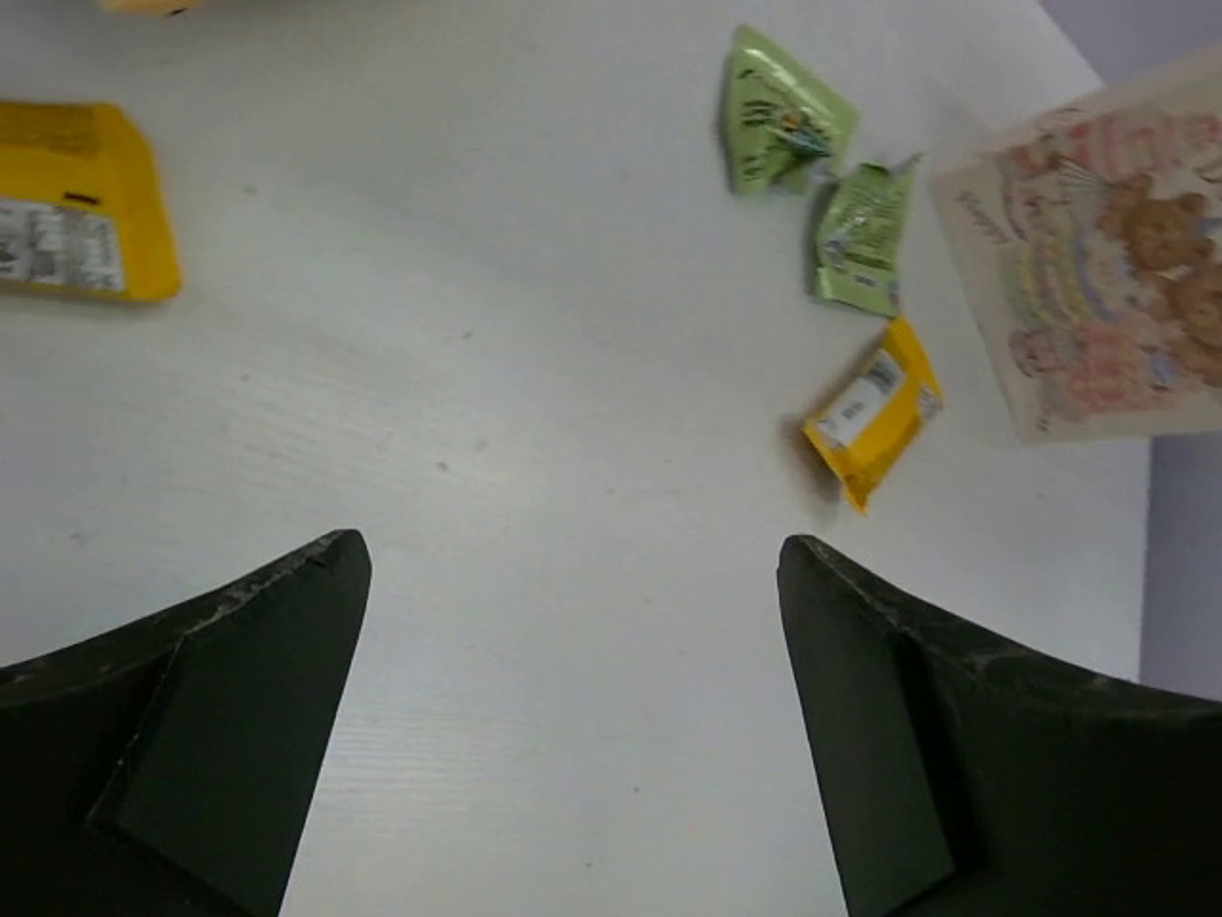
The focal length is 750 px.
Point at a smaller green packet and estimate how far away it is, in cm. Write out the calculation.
Position in the image: (860, 234)
Edges: (853, 304), (872, 164)
Apparent span = sqrt((872 - 853)**2 + (304 - 164)**2) = 141 px
True span ~ 8.4 cm
Depth = focal length * true span / apparent span = 750 * 8.4 / 141 = 44.7 cm
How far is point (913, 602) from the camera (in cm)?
10.5
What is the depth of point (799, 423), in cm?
41.9
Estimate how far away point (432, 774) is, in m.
0.29
